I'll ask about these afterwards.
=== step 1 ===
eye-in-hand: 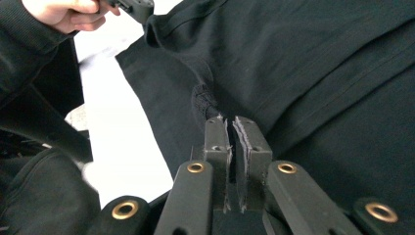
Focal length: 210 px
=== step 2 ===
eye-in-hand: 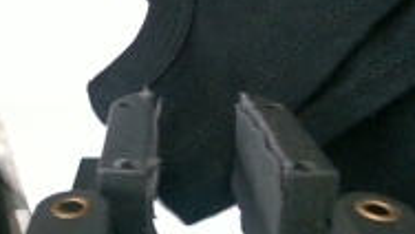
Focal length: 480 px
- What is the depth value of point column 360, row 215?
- ~2.7 inches
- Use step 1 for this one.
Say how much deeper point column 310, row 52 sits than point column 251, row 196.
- ~3.7 inches
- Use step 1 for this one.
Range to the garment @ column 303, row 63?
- ~6.8 inches
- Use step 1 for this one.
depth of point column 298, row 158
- ~4.9 inches
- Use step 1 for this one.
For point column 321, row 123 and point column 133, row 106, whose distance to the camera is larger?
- Point column 133, row 106
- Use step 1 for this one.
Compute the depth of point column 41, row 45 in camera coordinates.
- ~11.7 inches
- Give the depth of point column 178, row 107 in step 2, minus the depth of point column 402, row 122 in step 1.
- 2.0 inches
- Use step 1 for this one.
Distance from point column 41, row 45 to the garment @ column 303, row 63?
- ~13.4 inches
